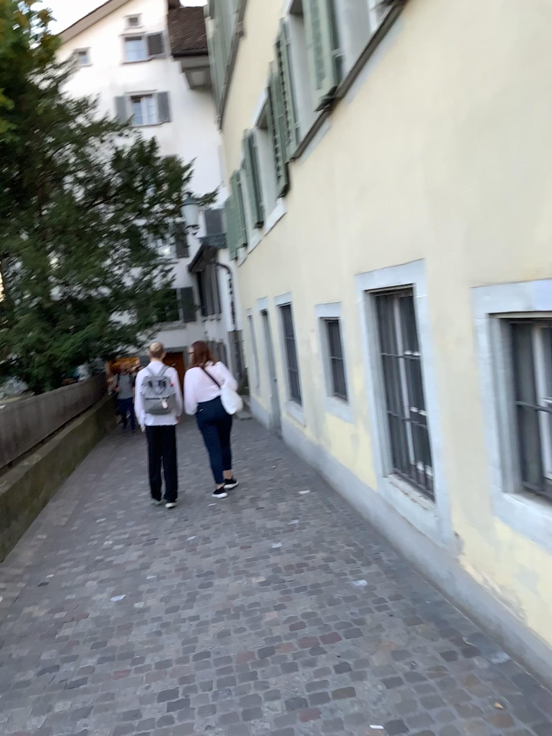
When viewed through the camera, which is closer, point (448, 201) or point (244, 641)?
point (448, 201)

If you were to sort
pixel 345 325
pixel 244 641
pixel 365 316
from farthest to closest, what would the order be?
pixel 345 325
pixel 365 316
pixel 244 641

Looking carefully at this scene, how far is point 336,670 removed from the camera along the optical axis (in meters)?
2.80

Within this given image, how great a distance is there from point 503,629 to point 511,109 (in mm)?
2190

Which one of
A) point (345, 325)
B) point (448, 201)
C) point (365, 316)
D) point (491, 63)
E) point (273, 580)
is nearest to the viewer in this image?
point (491, 63)

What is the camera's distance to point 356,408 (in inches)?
193

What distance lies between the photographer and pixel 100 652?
3314 millimetres

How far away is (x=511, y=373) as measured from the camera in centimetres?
259

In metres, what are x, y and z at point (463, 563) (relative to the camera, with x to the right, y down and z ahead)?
(0.96, 1.04, 3.13)

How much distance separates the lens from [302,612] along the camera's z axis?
3445 millimetres

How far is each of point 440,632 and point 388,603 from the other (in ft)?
1.47

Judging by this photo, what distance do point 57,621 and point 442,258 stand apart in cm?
316

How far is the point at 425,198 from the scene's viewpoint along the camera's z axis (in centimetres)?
307

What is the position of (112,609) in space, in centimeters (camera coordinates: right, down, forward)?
(-103, 158, 388)

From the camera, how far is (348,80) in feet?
13.8

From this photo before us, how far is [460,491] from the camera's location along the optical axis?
10.2 feet

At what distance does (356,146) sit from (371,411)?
1864 mm

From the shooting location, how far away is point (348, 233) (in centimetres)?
449

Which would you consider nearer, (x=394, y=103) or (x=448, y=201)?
(x=448, y=201)

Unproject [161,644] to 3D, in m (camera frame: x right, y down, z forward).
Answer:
(-0.62, 1.54, 3.31)

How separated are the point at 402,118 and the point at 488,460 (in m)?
1.83

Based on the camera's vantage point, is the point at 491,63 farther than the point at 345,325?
No

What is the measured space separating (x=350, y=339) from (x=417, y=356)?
1.18m
